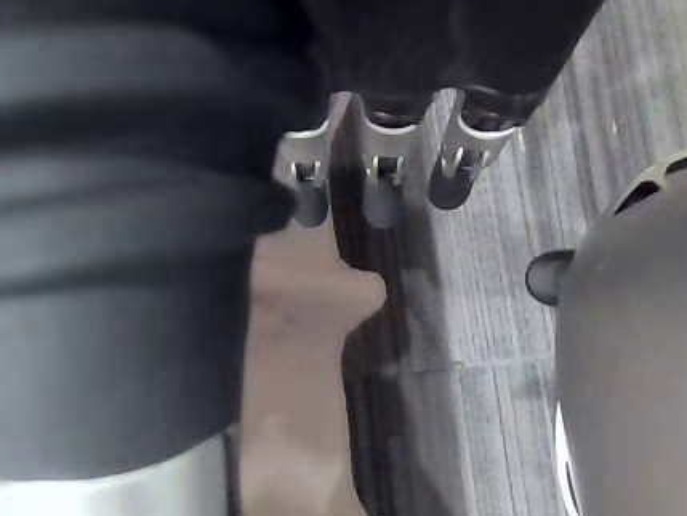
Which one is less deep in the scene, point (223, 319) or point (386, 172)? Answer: point (223, 319)
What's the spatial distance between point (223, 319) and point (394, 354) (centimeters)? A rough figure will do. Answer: ~56 cm
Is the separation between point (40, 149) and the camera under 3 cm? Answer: no
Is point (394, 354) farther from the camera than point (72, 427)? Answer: yes
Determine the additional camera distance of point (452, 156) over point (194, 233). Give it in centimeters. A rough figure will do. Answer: ~10 cm
